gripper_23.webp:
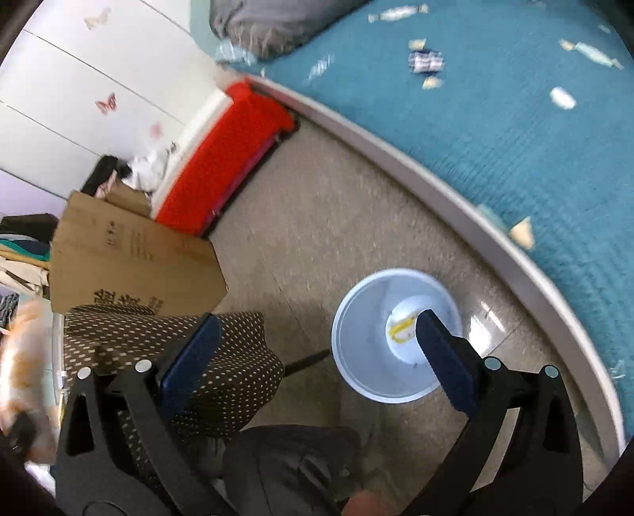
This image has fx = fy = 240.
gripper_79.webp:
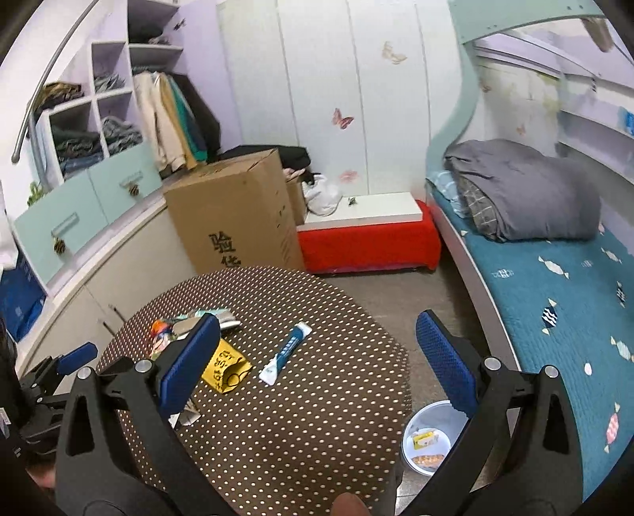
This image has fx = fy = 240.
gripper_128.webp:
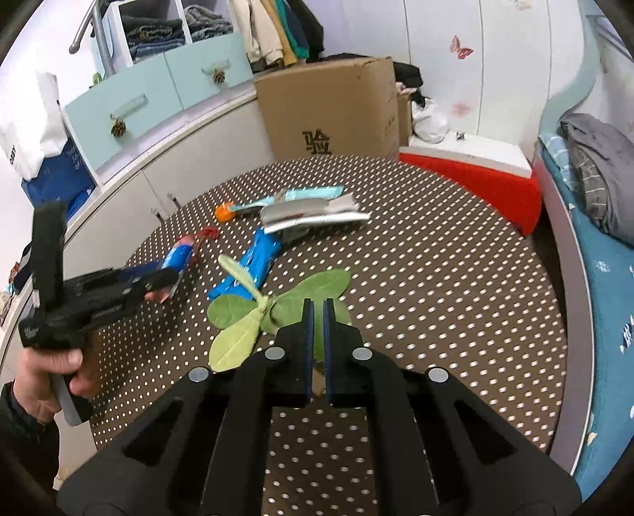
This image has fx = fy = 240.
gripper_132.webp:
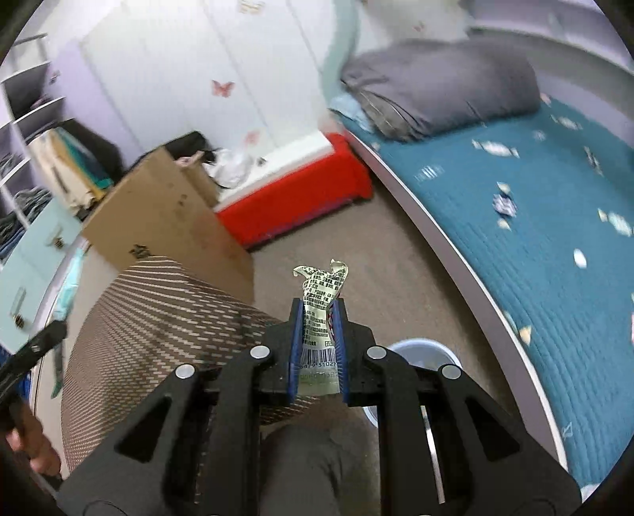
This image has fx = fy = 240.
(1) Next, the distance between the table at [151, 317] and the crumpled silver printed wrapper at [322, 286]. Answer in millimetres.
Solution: It comes to 272 mm.
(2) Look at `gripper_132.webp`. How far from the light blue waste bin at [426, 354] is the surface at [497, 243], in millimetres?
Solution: Roughly 336 mm.
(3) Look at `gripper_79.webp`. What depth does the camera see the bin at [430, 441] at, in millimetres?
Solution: It's about 585 mm away.
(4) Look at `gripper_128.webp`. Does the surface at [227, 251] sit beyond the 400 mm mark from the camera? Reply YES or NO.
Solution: NO
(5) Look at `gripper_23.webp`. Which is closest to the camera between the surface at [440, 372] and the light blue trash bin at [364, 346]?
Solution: It looks like the surface at [440, 372] is nearer.
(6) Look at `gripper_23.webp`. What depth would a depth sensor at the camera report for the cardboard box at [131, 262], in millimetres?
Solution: Depth: 716 mm.
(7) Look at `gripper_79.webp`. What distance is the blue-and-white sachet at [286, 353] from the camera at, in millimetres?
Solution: Its depth is about 313 mm.
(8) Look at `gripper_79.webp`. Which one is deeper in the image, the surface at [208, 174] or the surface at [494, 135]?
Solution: The farther one is the surface at [494, 135].
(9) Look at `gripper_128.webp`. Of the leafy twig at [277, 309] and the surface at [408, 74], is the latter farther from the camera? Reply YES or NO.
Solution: YES
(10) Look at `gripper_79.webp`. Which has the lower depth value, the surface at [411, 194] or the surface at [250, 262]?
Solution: That's the surface at [250, 262].
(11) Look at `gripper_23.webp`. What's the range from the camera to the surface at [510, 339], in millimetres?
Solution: I'd estimate 446 mm.
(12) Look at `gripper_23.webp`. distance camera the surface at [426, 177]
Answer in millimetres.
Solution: 298 mm from the camera.
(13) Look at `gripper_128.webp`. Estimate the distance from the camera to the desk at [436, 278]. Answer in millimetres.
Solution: It's 198 mm away.
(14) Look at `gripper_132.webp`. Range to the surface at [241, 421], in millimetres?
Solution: 49 mm, roughly.
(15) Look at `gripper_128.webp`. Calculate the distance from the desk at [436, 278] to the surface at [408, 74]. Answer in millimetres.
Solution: roughly 1124 mm
